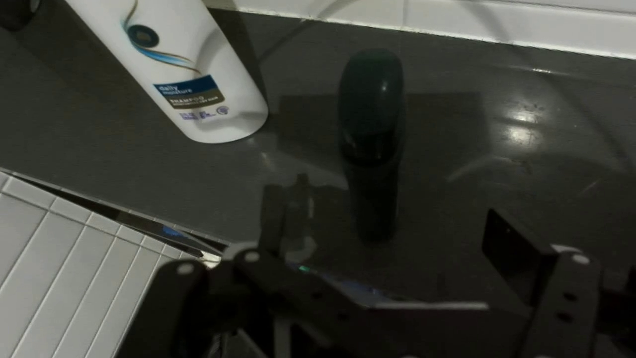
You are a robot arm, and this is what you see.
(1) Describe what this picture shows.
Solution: A white shampoo bottle and a dark, rounded-top container stand on a dark, glossy counter with white tiling behind it, and black gripper parts are visible at the bottom.
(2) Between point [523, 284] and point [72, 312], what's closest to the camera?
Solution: point [523, 284]
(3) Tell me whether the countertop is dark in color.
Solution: Yes, the countertop is dark grey.
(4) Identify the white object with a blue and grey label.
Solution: It is a bottle of daily moisture shampoo.
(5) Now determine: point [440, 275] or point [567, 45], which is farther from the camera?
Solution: point [567, 45]
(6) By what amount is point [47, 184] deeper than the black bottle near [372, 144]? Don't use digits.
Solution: twenty centimetres
